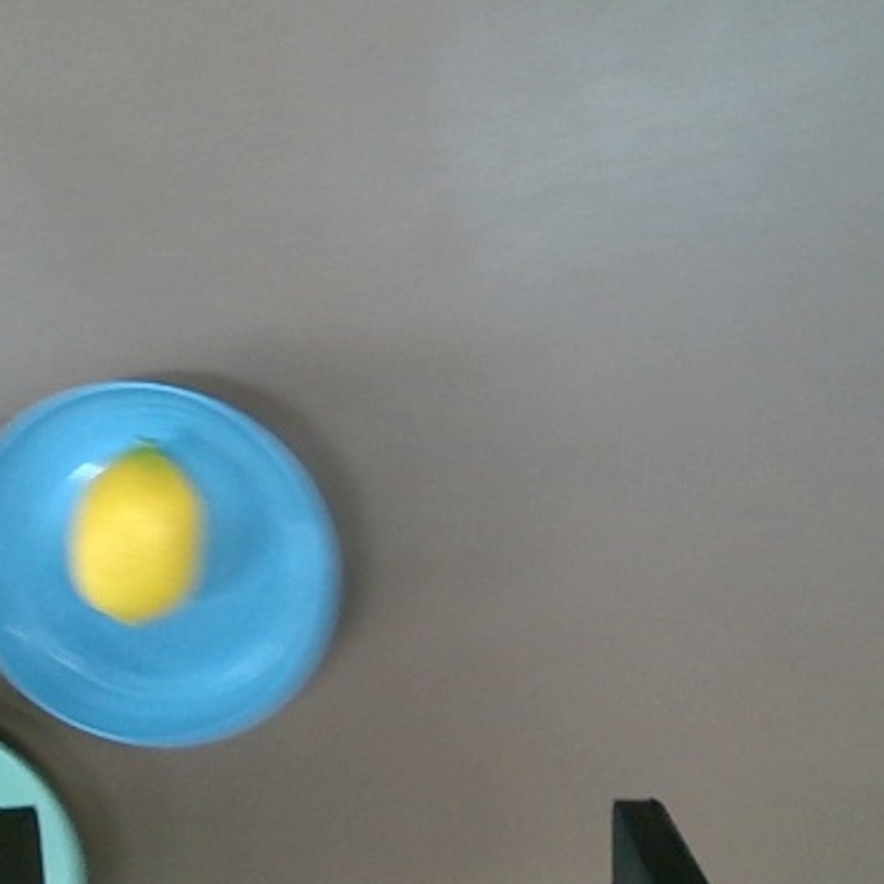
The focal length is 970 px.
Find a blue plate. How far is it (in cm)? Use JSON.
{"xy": [196, 674], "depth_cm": 53.0}
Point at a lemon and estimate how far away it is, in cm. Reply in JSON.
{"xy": [133, 547], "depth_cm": 46.3}
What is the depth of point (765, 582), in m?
0.51
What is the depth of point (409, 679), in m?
0.53
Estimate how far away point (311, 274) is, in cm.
49.1
